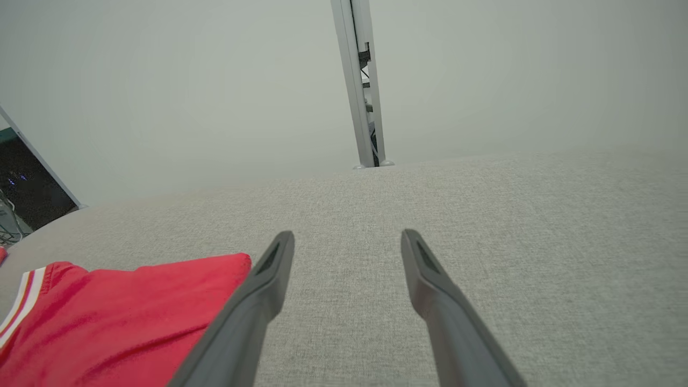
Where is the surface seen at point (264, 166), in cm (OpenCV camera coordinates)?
(-21.5, -12.7, 71.4)

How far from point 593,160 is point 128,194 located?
111.0 cm

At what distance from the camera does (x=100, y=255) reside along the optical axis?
32.6cm

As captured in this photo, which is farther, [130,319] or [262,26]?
[262,26]

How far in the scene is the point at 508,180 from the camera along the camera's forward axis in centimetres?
29.3

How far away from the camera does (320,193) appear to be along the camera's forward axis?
341mm

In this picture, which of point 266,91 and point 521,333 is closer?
point 521,333

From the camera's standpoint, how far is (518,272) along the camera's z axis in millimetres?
189

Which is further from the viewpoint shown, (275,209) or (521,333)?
(275,209)

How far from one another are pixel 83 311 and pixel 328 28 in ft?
1.911

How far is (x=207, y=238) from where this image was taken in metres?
0.298

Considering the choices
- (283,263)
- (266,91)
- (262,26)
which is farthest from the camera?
(266,91)

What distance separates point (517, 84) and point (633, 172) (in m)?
0.353

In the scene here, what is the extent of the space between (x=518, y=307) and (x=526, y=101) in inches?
22.11

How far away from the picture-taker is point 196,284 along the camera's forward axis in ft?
0.649

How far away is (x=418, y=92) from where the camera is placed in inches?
22.81

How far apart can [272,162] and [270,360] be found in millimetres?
601

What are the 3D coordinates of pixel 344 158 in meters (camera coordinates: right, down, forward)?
(0.001, -0.141, 0.681)

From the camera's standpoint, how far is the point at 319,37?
0.538 metres

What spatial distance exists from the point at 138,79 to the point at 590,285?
0.875 meters

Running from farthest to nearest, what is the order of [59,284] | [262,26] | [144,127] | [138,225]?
1. [144,127]
2. [262,26]
3. [138,225]
4. [59,284]

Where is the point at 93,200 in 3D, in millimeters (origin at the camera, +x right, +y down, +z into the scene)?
(-836, -44, 860)

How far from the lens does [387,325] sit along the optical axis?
173 millimetres
